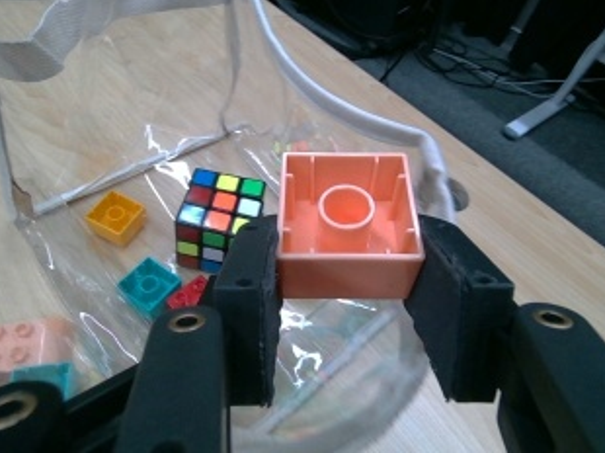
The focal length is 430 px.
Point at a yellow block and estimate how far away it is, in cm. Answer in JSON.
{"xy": [114, 217], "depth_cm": 32.9}
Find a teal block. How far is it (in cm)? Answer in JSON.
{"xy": [149, 284], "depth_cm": 29.8}
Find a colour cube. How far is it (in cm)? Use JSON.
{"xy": [219, 219], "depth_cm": 29.4}
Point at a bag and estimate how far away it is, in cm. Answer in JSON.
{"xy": [22, 63], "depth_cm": 20.5}
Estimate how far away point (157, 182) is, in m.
0.376
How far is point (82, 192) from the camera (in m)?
0.349
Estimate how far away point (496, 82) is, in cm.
183.2
